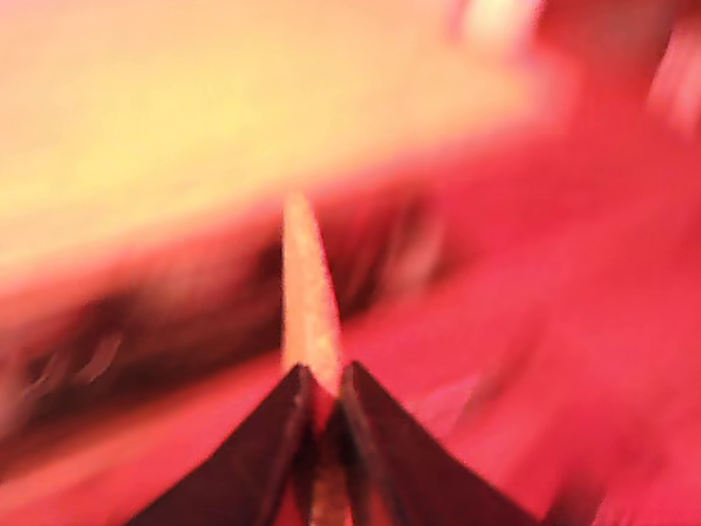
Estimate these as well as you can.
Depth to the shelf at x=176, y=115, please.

42.3 cm

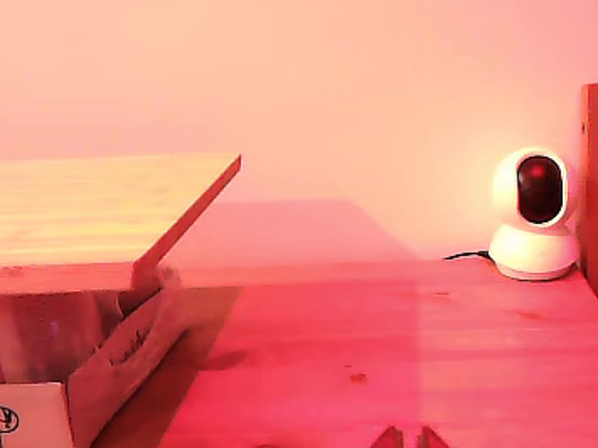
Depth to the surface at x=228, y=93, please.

74.0 cm

